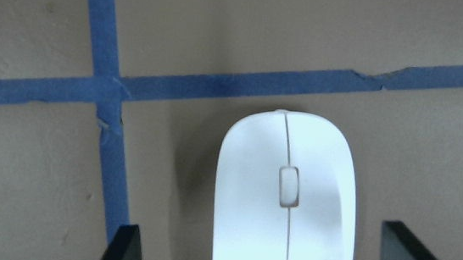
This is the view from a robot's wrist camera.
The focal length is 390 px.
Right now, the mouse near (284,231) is 0.5 in from the gripper tips.
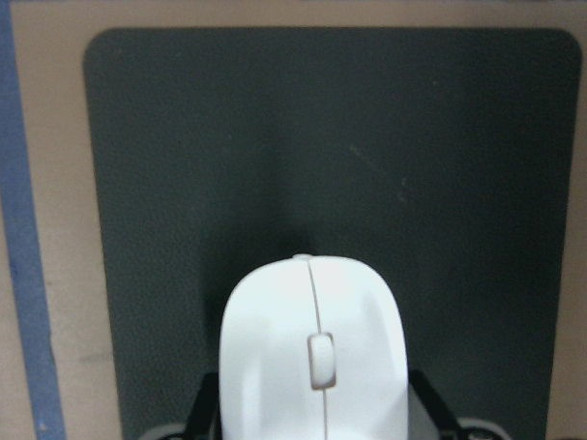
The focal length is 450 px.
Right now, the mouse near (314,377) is 1.3 in from the gripper tips.
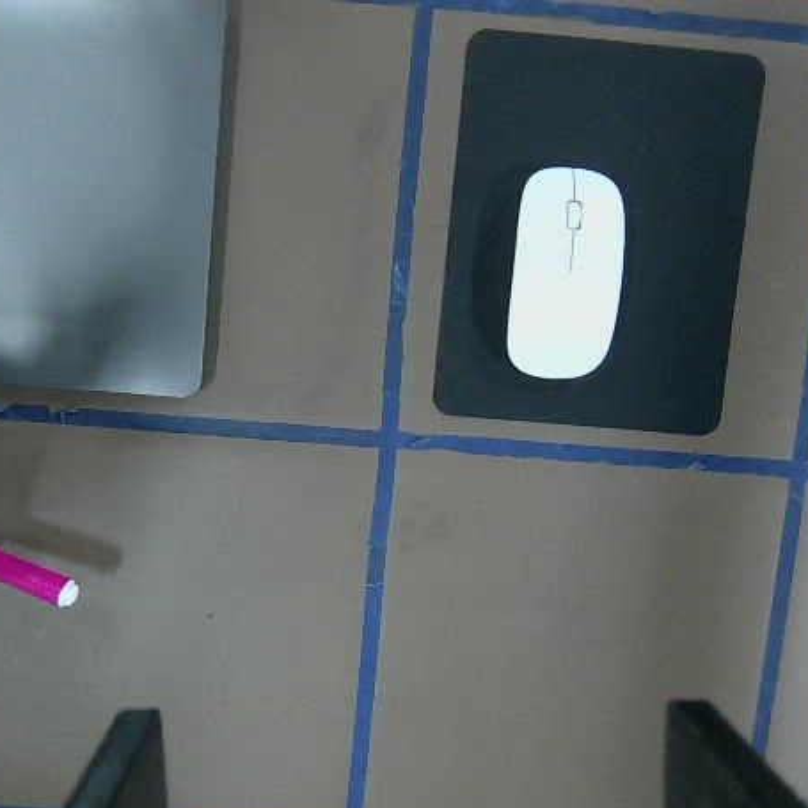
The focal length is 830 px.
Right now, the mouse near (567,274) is 12.9 in from the gripper tips.
